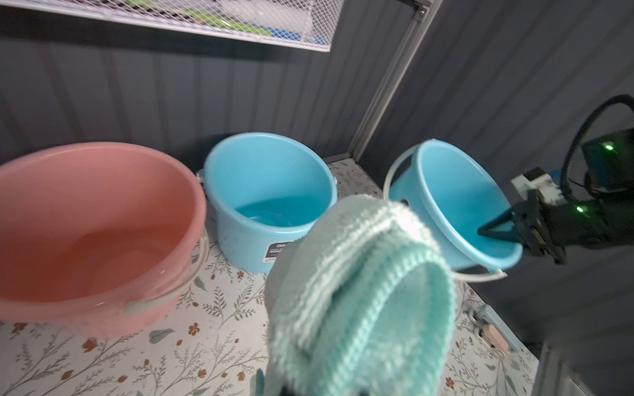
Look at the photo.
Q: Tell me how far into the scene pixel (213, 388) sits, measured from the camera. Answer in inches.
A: ~13.5 in
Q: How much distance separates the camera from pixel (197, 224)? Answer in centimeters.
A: ~29.0 cm
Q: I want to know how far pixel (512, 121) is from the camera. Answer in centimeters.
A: ~52.7 cm
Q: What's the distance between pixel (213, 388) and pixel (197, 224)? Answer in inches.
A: ~9.1 in
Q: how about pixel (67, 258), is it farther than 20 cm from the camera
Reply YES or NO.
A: YES
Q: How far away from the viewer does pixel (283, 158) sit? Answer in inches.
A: ~18.4 in
